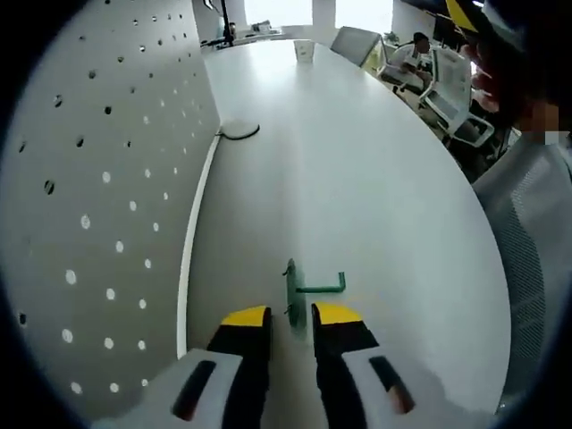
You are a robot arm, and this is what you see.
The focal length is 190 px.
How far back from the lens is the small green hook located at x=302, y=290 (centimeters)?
13cm
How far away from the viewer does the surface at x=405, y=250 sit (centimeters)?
14cm
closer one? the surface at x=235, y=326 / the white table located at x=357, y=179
the surface at x=235, y=326
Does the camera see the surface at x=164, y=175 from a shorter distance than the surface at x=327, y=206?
yes
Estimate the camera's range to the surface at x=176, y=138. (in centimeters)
13cm
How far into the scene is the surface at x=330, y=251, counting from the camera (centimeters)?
14cm
